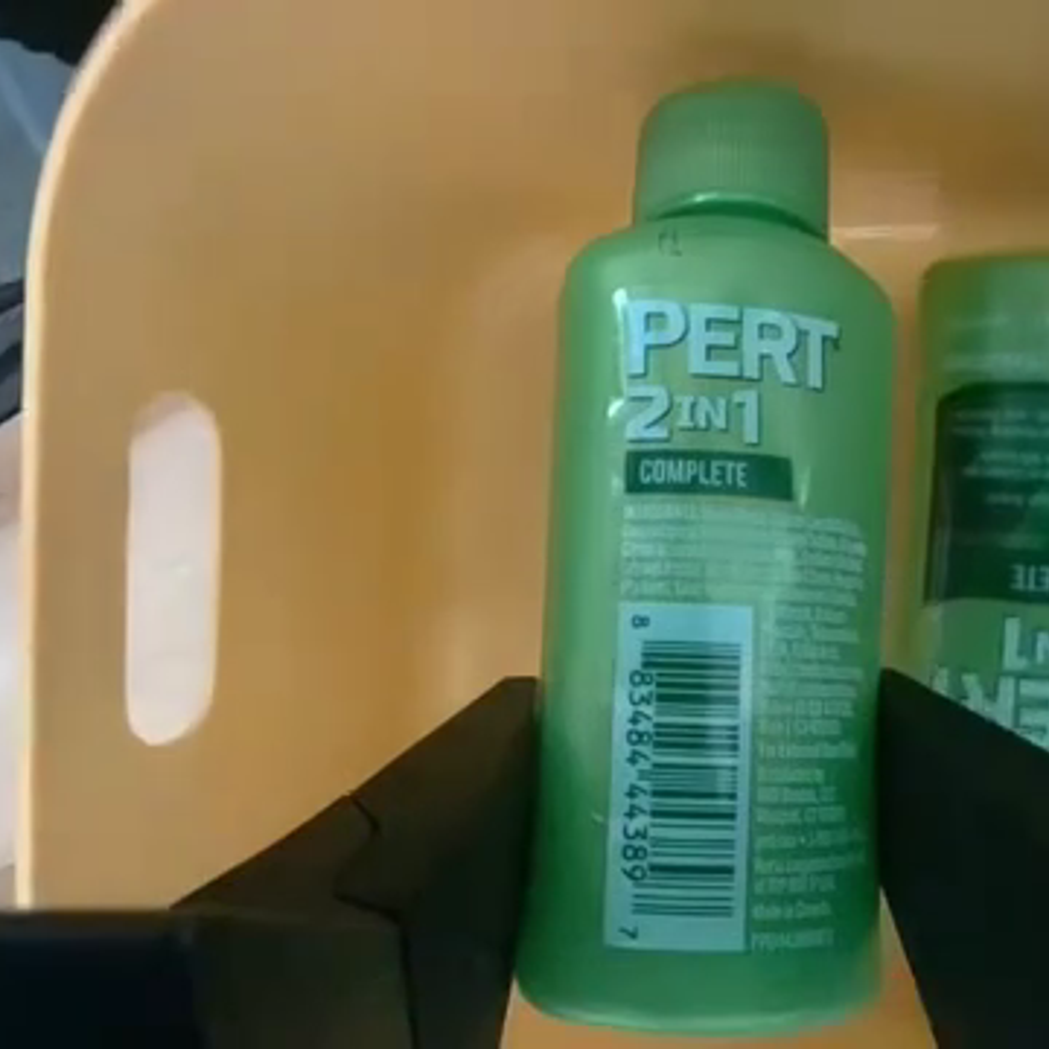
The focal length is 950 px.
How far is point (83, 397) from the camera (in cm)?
11.4
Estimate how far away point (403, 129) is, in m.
0.125
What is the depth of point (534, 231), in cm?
15.3
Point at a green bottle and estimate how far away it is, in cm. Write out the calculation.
Pixel: (718, 555)
Edge pixels: (550, 555), (885, 563)
Apparent size = √((885 - 550)² + (563 - 555)²) = 335 px
Physical size ≈ 3.2 cm
Depth = focal length × physical size / apparent size = 950 × 3.2 / 335 = 9.1 cm
